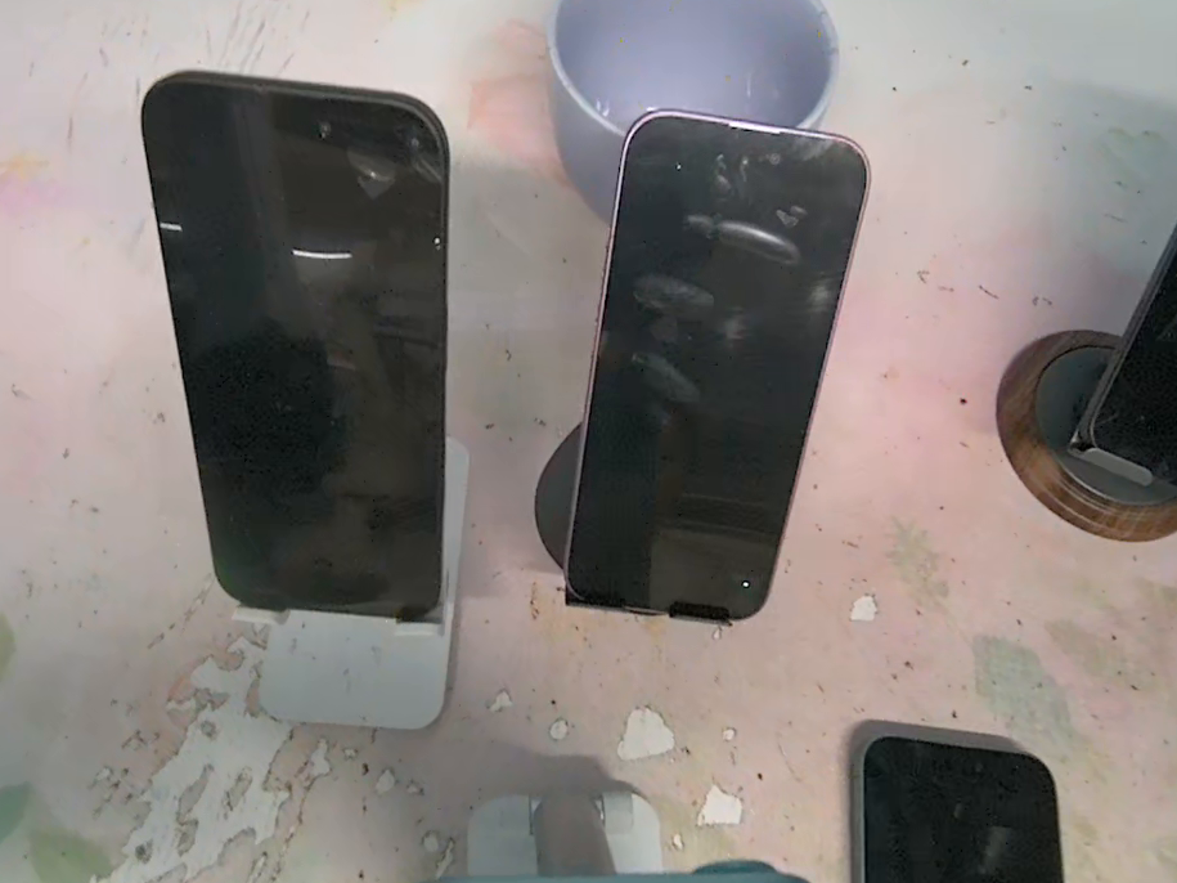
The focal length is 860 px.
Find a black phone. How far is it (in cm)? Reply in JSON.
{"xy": [295, 173], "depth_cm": 20.7}
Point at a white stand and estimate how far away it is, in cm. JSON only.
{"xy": [355, 672], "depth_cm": 31.5}
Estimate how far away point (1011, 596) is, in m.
0.35
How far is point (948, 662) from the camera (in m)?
0.34
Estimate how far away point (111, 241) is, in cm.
38.9
